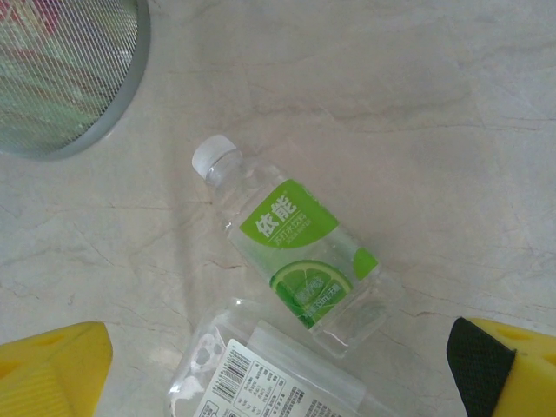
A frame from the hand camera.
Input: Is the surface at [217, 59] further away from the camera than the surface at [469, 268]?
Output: yes
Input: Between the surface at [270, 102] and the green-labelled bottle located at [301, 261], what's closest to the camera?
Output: the green-labelled bottle located at [301, 261]
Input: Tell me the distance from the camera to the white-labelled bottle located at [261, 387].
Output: 0.197 m
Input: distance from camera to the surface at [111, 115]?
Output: 0.298 m
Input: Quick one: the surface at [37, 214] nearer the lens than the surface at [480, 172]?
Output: no
